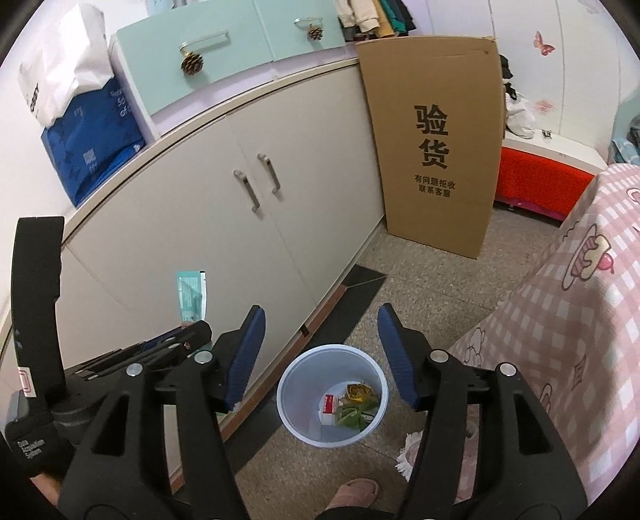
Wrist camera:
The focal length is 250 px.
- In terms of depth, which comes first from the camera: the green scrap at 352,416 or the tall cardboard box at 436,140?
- It looks like the green scrap is nearer.
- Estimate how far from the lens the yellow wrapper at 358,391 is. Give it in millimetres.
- The yellow wrapper at 358,391 sits about 611 millimetres away.
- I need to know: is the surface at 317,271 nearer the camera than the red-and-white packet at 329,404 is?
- No.
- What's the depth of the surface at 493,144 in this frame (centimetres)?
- Somewhere near 56 centimetres.
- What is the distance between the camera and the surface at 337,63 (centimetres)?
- Maybe 59 centimetres.
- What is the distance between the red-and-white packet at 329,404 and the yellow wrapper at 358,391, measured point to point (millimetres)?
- Around 97 millimetres.
